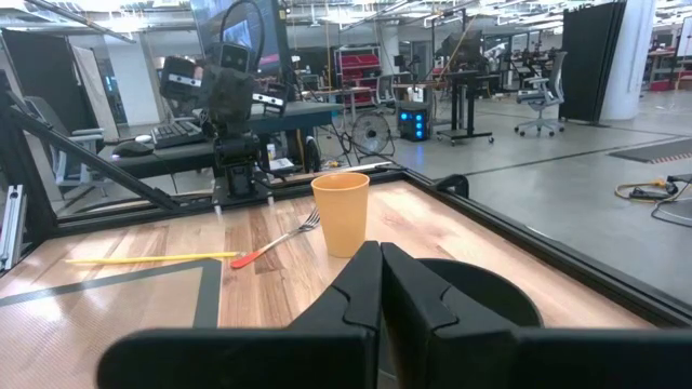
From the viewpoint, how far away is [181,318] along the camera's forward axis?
39.6 centimetres

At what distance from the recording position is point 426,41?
5293 mm

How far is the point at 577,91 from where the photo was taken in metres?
5.464

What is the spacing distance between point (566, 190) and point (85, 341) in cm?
377.9

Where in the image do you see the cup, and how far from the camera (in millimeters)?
(341, 212), 475 millimeters

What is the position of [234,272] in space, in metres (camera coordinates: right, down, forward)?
(-0.158, 0.103, 0.484)

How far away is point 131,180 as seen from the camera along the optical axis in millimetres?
673

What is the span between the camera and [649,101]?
5920 millimetres

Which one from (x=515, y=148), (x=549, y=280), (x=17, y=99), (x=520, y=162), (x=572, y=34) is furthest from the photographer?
(x=572, y=34)

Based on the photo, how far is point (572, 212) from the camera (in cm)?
283.4

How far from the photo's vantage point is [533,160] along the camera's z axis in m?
4.272

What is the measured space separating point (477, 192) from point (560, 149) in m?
2.089

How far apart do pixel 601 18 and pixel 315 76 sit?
4.261m

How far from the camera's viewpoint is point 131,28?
470.9 centimetres

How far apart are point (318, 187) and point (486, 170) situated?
3.953 meters

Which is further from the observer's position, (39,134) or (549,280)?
(39,134)

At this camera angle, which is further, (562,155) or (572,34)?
(572,34)

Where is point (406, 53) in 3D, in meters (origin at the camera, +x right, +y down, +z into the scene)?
(0.905, -2.251, 5.391)

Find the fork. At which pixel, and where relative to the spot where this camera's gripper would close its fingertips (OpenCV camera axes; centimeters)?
[277,242], offset (-12.5, 5.3, 45.7)
